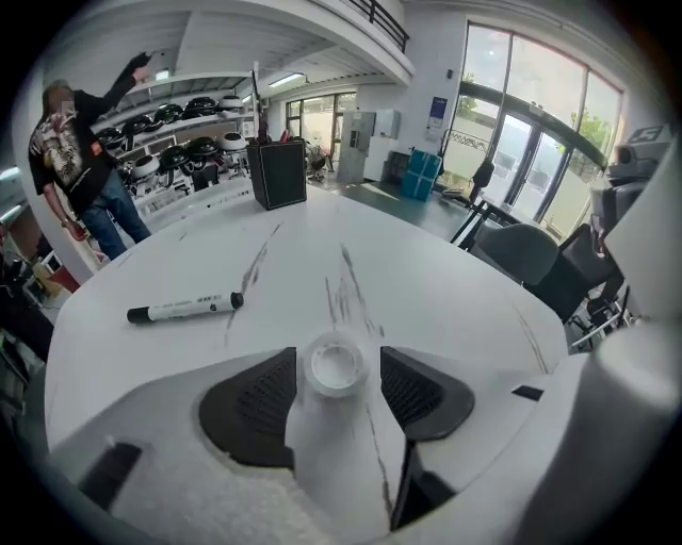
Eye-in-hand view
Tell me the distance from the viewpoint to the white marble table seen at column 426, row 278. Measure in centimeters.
Depth: 18.5 cm.
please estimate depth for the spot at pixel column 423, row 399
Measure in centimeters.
5.3 cm from the camera.
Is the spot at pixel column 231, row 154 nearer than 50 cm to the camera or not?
No
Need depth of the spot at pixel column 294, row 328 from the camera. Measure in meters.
Depth: 0.130 m.
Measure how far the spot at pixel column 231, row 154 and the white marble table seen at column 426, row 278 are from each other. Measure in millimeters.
About 1971 mm, straight-line.
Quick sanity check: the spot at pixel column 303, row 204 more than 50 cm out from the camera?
No
